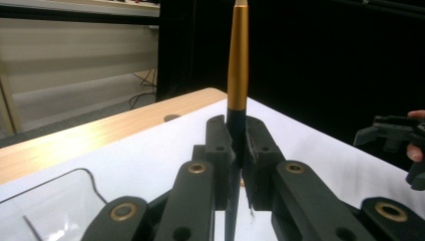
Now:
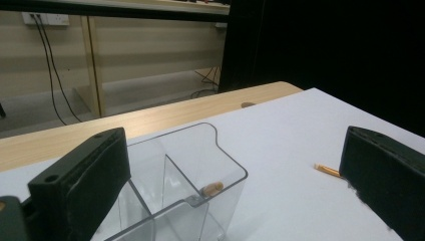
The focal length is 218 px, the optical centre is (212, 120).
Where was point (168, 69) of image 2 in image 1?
[99, 74]
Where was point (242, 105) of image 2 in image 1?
[164, 119]
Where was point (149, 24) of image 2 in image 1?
[70, 25]
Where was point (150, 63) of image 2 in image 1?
[76, 69]
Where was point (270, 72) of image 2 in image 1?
[207, 74]
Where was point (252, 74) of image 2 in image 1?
[190, 76]
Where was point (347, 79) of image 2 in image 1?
[274, 79]
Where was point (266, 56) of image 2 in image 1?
[202, 58]
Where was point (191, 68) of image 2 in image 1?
[126, 72]
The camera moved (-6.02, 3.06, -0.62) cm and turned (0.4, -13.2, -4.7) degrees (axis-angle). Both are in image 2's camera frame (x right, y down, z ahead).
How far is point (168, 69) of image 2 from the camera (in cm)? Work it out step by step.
In image 1: (99, 74)
Lens distortion: small
Without the rotation = (99, 74) rotated by (-0.4, 13.2, 4.7) degrees = (161, 73)
Parallax in x = 161 - 168 = -7 px, too small to triangulate
Depth ≈ 163.1 cm
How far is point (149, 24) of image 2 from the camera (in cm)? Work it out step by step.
In image 1: (70, 25)
Lens distortion: small
Without the rotation = (70, 25) rotated by (-0.4, 13.2, 4.7) degrees = (140, 29)
Parallax in x = 140 - 149 = -9 px, too small to triangulate
Depth ≈ 136.1 cm
